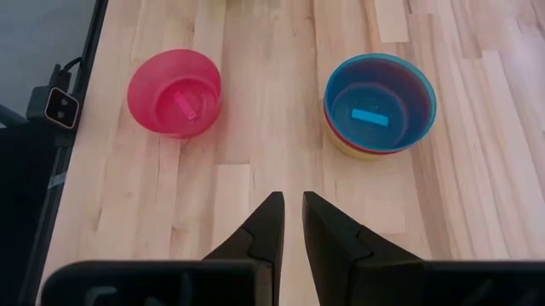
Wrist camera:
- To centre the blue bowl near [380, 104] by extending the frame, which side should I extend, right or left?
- right
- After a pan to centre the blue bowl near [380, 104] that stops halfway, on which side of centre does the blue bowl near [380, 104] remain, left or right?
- right
